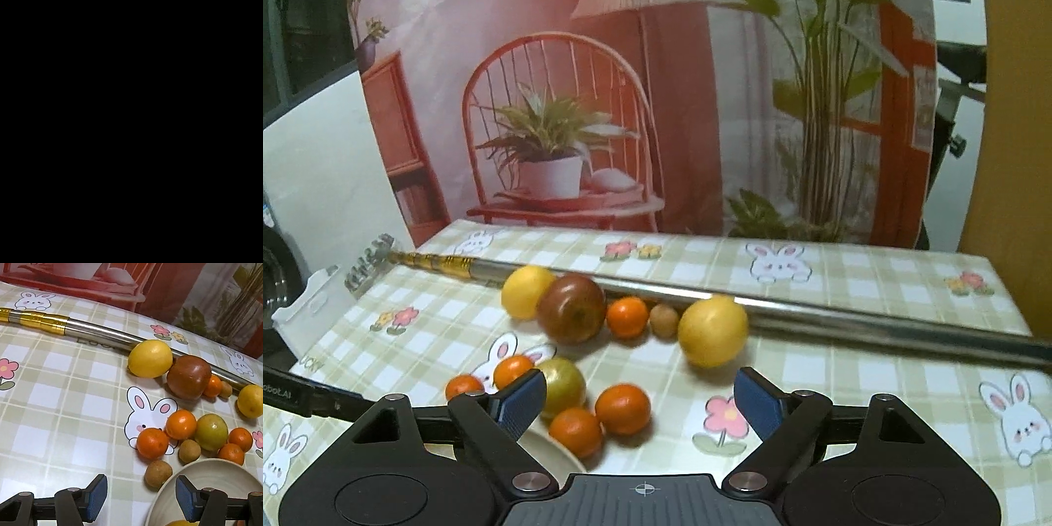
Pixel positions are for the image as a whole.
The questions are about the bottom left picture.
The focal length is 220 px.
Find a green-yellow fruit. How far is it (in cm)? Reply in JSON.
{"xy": [212, 432], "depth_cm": 25.6}
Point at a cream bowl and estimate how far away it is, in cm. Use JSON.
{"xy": [207, 472], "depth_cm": 24.5}
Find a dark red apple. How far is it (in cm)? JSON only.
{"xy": [189, 377], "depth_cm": 27.8}
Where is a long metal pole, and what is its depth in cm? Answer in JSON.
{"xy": [98, 329], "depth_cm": 29.9}
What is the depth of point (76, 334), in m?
0.30
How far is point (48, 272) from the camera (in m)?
0.45
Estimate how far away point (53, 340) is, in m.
0.29
